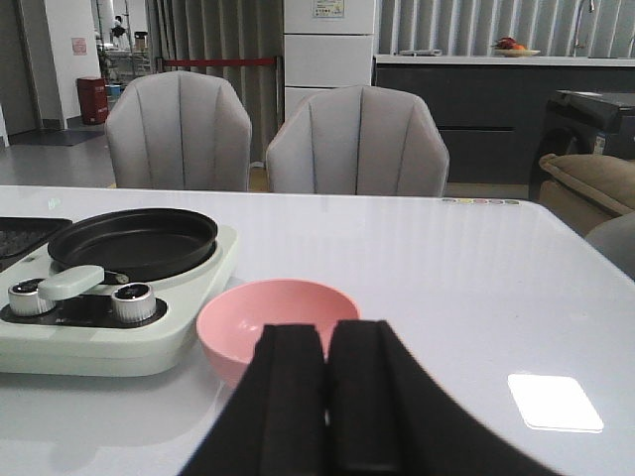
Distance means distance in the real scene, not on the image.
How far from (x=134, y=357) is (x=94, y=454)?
68 millimetres

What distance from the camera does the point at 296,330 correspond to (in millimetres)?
114

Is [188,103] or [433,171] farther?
[188,103]

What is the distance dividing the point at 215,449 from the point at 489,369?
1.341 feet

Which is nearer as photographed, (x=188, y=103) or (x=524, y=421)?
(x=524, y=421)

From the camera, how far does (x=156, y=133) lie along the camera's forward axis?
5.810 feet

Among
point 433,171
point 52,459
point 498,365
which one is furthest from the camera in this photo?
point 433,171

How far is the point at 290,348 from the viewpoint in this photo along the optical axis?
0.348 ft

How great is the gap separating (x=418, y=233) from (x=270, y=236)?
0.224 meters

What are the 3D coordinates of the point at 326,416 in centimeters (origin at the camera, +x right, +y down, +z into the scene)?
(0.2, 3.5, 9.1)

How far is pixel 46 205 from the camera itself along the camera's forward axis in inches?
33.29

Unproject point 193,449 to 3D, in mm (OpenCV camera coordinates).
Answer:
(-85, 157, 347)

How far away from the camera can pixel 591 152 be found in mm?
1747

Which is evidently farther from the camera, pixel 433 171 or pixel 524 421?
pixel 433 171

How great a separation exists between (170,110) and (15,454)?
159.2cm

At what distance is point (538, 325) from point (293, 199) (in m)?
0.497

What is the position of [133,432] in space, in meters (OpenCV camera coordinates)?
(-0.133, 0.152, 0.362)

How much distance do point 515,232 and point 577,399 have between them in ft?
1.271

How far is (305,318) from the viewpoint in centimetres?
44.8

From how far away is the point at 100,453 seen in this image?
34.4cm

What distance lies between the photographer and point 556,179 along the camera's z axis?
1.597m

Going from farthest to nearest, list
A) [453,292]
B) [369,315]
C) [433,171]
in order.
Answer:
[433,171]
[453,292]
[369,315]

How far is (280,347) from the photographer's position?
106mm
